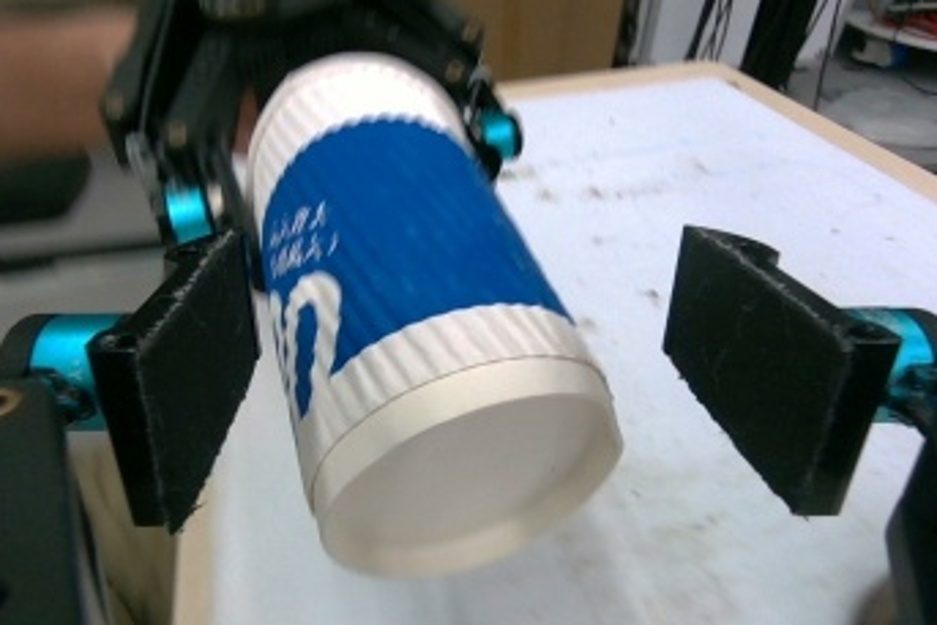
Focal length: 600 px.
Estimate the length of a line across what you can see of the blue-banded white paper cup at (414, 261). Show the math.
Physical size ≈ 11.7 cm
Opposite edges: (366, 54), (485, 559)
Size in the image = √((485 − 366)² + (559 − 54)²) = 519 px
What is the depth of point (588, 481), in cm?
11.0
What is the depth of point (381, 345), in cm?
9.5
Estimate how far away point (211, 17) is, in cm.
18.0
